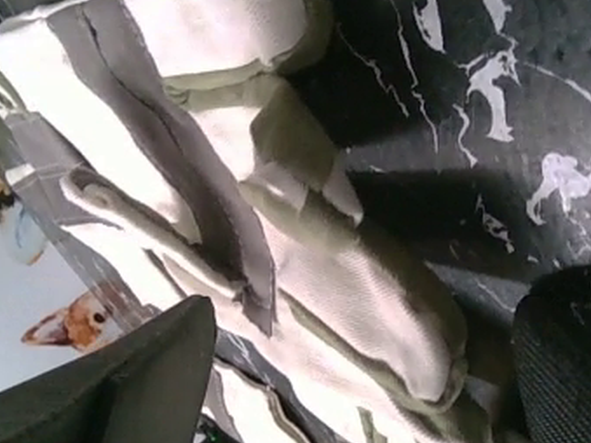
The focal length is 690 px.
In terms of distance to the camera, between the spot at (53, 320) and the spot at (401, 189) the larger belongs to the spot at (53, 320).
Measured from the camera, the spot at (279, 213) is 13.1 centimetres away.
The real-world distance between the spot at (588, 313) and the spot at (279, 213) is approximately 6.4 centimetres.
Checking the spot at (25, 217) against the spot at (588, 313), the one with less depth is the spot at (588, 313).
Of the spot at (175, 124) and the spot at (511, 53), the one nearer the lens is the spot at (511, 53).
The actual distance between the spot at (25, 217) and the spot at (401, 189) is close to 85.7 centimetres.
